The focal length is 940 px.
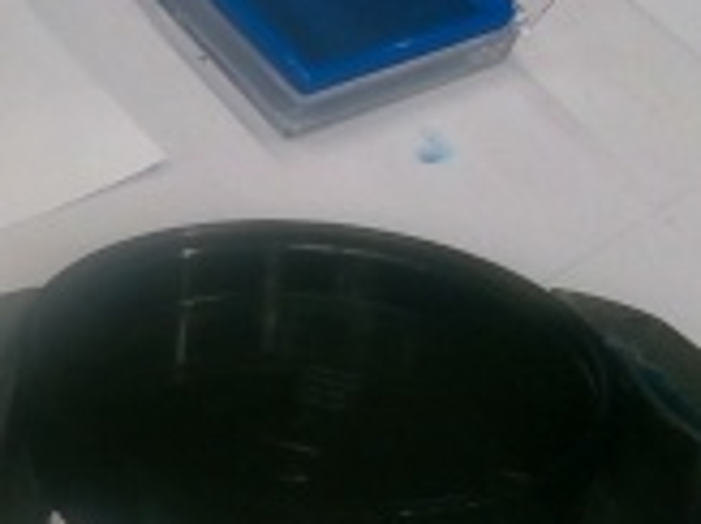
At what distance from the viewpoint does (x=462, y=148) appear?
0.261 metres

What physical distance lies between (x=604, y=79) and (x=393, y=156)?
0.296ft

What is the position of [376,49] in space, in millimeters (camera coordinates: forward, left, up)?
(253, -6, 55)

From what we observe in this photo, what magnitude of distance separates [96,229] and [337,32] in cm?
8.9

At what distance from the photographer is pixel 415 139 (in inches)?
10.15

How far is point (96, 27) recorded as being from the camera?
24.6 cm

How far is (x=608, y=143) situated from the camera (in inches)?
11.18

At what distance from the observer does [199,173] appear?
224mm

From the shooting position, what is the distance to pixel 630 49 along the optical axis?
1.053ft

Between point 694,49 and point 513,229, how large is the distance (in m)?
0.128

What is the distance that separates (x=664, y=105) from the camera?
30.6cm

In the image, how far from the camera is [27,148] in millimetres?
212

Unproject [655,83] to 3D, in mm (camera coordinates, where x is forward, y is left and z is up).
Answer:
(312, -93, 55)

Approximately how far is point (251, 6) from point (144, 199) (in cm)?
6.6
